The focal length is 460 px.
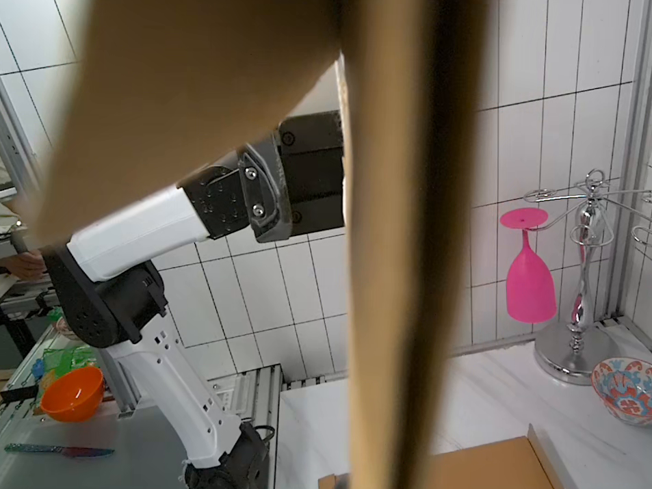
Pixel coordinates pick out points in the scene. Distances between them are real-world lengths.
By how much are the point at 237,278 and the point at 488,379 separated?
0.496 m

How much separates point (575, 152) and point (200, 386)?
728 millimetres

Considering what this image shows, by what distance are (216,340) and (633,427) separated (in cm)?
74.9

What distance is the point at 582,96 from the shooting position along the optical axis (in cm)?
76.3

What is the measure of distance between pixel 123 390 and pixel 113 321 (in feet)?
1.576

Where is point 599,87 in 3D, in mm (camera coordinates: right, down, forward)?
(479, -256, 758)

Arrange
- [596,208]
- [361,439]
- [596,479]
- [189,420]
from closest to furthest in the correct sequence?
[361,439] → [189,420] → [596,479] → [596,208]

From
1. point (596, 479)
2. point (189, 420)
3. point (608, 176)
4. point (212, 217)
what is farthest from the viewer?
point (608, 176)

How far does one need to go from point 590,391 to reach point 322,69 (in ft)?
2.759

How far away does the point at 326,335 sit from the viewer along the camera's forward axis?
943mm

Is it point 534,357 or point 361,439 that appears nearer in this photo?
point 361,439

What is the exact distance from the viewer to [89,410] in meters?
0.929

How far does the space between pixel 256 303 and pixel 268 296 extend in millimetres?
26

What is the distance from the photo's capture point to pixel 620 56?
2.418 ft

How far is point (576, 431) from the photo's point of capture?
2.304 ft

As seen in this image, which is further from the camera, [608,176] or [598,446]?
[608,176]

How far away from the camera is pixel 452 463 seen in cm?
69.7

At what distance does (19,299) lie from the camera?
1.341 meters

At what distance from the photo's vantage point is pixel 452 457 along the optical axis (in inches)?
27.77

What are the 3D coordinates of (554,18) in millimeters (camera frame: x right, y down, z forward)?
(370, -341, 706)

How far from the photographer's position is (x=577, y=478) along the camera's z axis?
643mm

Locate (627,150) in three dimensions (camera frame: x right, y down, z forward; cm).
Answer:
(56.1, -16.3, 80.2)
